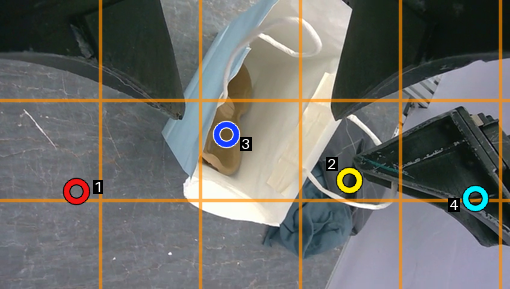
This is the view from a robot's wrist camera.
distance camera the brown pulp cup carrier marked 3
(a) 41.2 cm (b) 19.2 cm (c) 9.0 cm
a
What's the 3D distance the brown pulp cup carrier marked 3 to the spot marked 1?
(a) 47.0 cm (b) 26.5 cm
b
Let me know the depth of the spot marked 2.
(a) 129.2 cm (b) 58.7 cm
b
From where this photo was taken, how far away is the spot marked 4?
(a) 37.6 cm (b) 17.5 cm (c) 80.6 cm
b
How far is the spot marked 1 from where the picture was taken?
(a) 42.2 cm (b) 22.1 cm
a
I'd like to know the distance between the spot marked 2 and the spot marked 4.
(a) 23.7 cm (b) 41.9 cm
b
